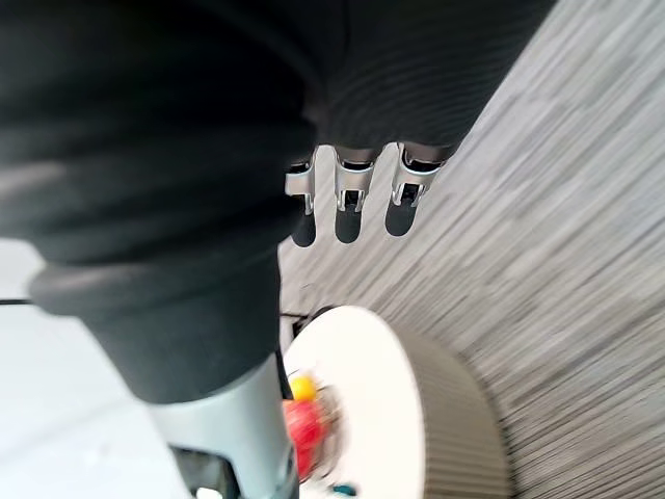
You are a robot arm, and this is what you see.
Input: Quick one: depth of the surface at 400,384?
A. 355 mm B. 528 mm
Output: B. 528 mm
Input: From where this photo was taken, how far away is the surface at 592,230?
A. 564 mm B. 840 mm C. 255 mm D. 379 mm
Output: A. 564 mm
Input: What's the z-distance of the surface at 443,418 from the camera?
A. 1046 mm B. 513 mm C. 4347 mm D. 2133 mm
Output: B. 513 mm
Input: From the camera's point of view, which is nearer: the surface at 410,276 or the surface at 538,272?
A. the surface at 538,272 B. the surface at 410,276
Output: A. the surface at 538,272
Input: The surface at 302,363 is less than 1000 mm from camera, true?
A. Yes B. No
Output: A. Yes
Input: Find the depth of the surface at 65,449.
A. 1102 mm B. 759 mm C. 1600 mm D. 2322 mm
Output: B. 759 mm
